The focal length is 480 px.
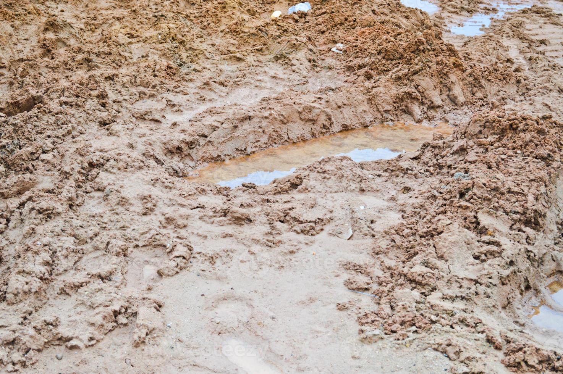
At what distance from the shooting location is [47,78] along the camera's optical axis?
6.59 m

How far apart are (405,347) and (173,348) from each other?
5.18 feet

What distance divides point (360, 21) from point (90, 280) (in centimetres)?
705

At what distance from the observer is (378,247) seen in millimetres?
4379

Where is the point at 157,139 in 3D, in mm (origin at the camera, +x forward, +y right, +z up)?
(6117, -1577, 608)

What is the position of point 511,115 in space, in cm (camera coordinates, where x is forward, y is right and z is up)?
(552, 264, 82)

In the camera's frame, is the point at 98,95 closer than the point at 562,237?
No

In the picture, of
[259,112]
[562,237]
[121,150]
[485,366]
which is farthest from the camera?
[259,112]

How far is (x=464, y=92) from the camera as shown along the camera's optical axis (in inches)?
316

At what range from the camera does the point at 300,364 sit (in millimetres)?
3264

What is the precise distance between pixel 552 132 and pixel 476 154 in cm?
92

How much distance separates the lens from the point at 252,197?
17.3 feet

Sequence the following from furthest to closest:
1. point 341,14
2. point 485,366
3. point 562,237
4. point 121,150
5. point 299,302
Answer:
1. point 341,14
2. point 121,150
3. point 562,237
4. point 299,302
5. point 485,366

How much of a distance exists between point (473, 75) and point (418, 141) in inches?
80.6

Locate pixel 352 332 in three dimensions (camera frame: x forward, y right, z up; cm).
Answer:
(348, 51, -105)

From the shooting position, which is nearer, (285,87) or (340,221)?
(340,221)

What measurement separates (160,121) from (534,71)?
660cm

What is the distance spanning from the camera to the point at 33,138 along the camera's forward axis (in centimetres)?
548

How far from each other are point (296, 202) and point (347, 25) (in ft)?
16.7

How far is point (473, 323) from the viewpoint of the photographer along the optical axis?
10.9 ft

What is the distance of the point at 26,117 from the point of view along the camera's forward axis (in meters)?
5.74

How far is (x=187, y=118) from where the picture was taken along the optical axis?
6.70 m

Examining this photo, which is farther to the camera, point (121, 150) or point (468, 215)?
point (121, 150)
